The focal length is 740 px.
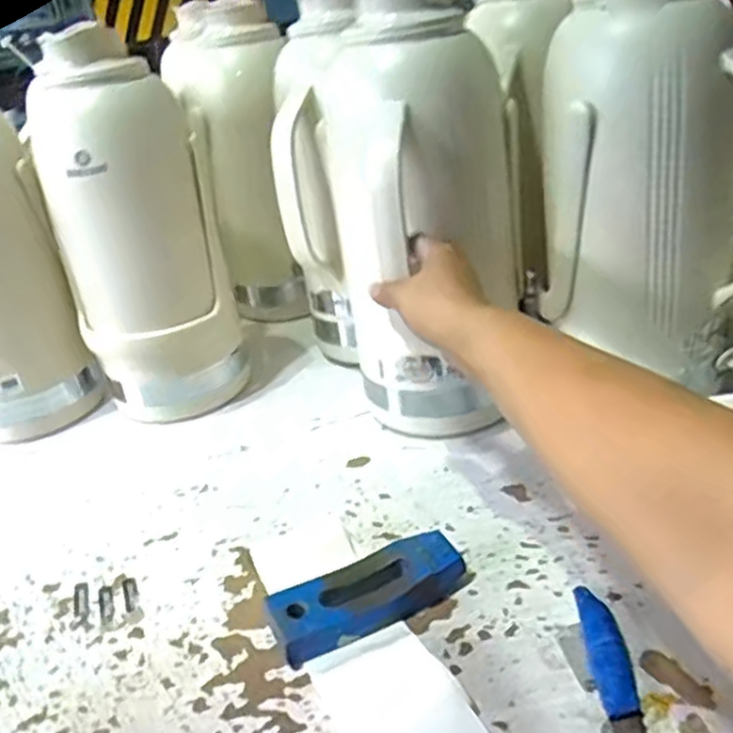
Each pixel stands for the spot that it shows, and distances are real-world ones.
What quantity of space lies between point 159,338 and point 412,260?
32.7 cm

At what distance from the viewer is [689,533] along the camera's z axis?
11.54 inches

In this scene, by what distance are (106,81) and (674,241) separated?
0.520 metres

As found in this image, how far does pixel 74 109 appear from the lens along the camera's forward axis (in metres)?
0.689

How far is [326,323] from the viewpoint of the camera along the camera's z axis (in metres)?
0.843

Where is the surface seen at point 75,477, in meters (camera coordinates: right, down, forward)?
(-0.282, 0.108, 0.718)

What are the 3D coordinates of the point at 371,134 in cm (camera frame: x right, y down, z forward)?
(0.4, -18.1, 58.0)

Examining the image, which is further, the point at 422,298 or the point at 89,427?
the point at 89,427

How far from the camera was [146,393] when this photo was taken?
0.789m

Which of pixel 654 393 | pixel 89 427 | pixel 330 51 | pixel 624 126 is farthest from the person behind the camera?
pixel 89 427

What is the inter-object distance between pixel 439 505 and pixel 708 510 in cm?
33.3

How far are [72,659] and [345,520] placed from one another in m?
0.224

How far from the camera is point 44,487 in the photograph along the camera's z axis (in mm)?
711

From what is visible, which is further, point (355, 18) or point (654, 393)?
point (355, 18)

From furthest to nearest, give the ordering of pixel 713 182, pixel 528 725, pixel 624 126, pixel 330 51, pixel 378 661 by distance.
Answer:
1. pixel 330 51
2. pixel 713 182
3. pixel 624 126
4. pixel 378 661
5. pixel 528 725

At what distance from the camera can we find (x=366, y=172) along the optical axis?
58.6 cm

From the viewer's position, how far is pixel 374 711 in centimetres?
44.0

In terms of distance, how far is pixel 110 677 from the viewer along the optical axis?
498mm

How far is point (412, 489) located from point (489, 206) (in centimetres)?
24.6

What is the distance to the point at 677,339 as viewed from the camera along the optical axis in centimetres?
62.4

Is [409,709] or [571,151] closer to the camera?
[409,709]

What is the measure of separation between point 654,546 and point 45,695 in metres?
0.406

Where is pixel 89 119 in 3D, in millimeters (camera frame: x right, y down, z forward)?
(-257, -229, 688)
